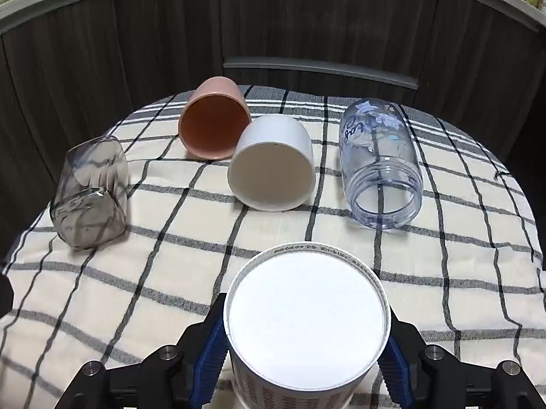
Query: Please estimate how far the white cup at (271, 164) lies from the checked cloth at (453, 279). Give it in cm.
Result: approx 16.8 cm
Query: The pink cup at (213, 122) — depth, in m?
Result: Around 0.271 m.
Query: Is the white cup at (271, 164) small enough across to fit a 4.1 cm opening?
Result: Nope
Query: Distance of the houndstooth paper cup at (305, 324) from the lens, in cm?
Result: I'd estimate 7.9 cm.
